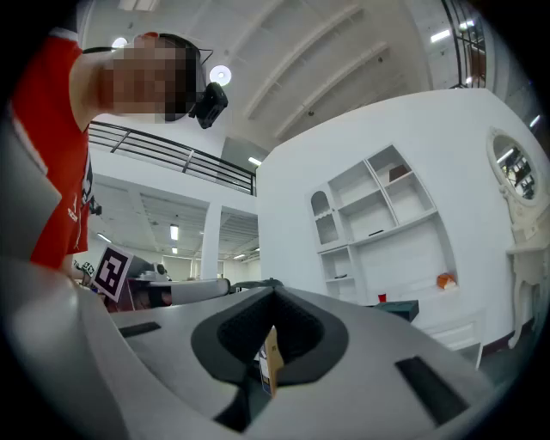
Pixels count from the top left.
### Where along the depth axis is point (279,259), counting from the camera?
Somewhere near 175.7 centimetres.

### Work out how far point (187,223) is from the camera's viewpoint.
Somewhere near 275.3 centimetres.

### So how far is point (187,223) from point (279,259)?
My estimate is 242.3 centimetres.

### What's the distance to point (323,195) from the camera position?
Looks like 114.4 centimetres.

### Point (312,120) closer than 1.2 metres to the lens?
No.

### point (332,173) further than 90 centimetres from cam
Yes.

